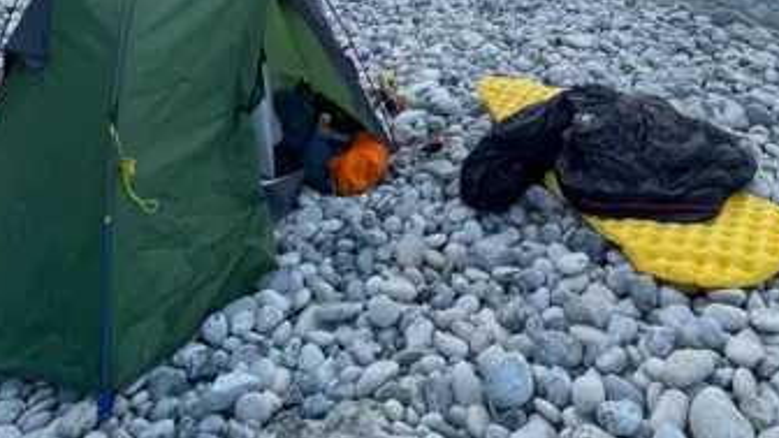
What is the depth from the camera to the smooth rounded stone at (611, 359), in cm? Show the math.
Edge pixels: (595, 360), (628, 360)
Real size across the line of sight ≈ 14.6 cm
Size in the image = 628 - 595 = 33 px
Focal length ≈ 890 px
Distance from the camera = focal length · real size / size in the image = 890 · 14.6 / 33 = 393.8 cm
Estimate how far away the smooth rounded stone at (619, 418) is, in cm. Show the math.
Edge pixels: (596, 416), (643, 416)
Real size across the line of sight ≈ 18.8 cm
Size in the image = 643 - 596 = 47 px
Distance from the camera = focal length · real size / size in the image = 890 · 18.8 / 47 = 356.0 cm
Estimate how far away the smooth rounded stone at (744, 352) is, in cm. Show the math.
Edge pixels: (724, 352), (765, 352)
Real size across the line of sight ≈ 18.0 cm
Size in the image = 765 - 724 = 41 px
Distance from the camera = focal length · real size / size in the image = 890 · 18.0 / 41 = 390.7 cm
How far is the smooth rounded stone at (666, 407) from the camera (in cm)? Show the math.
Edge pixels: (676, 389), (677, 428)
Real size across the line of sight ≈ 15.7 cm
Size in the image = √((677 - 676)² + (428 - 389)²) = 39 px
Distance from the camera = focal length · real size / size in the image = 890 · 15.7 / 39 = 358.3 cm
